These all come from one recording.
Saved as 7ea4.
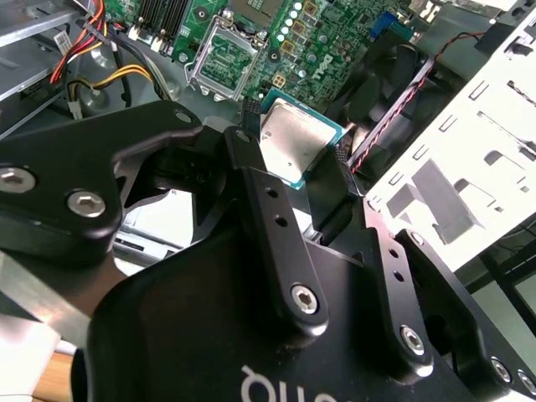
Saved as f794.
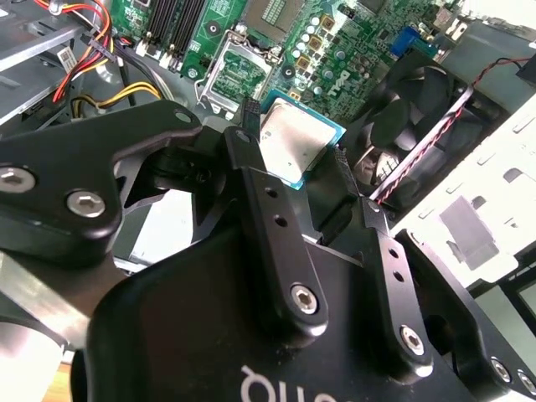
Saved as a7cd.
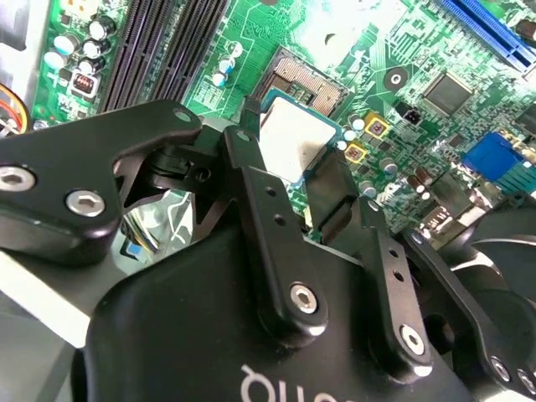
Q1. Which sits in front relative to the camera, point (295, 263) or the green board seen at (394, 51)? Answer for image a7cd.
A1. Point (295, 263).

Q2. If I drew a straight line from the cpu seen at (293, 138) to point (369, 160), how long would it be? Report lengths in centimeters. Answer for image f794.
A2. 12.4 cm.

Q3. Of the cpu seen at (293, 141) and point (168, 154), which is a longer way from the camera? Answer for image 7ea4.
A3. The cpu seen at (293, 141).

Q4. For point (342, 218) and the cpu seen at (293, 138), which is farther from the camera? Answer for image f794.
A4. The cpu seen at (293, 138).

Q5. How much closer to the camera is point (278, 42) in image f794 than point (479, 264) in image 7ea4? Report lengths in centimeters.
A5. 144.4 cm.

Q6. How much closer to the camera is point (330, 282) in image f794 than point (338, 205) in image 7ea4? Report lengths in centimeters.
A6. 4.8 cm.

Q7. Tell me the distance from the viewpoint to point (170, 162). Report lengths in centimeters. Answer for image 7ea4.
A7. 10.7 cm.

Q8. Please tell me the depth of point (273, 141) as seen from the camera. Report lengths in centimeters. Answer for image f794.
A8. 15.3 cm.

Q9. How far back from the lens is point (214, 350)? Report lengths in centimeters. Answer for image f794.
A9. 5.8 cm.

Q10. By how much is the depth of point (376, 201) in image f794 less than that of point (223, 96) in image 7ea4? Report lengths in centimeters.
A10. 10.1 cm.

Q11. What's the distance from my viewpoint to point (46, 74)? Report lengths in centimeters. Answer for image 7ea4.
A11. 28.7 cm.

